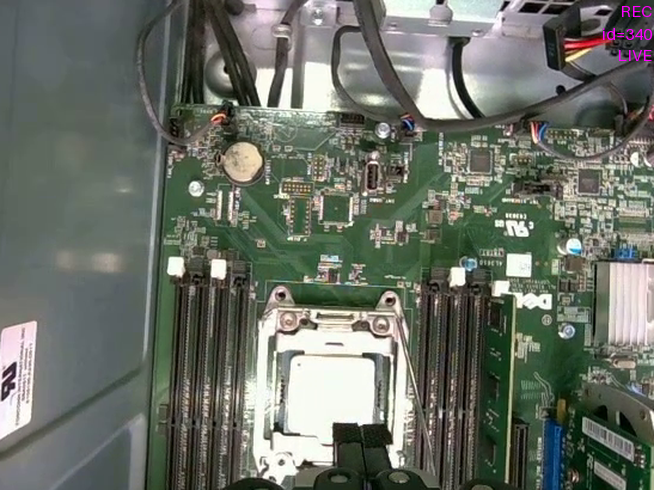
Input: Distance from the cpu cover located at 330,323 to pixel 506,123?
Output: 13.8 centimeters
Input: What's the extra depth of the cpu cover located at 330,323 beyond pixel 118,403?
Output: 3.2 centimeters
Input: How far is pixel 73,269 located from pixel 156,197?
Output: 8.2 centimeters
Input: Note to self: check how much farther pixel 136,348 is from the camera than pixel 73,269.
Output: 6.3 centimeters
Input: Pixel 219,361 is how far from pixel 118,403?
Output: 5.0 centimeters
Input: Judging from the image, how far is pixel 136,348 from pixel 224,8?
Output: 18.1 centimeters
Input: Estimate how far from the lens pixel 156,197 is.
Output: 23.6 centimeters
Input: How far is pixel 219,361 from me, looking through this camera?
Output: 23.6 centimeters
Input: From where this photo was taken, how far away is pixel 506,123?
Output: 24.6 centimeters
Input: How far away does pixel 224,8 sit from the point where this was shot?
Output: 25.0 centimeters
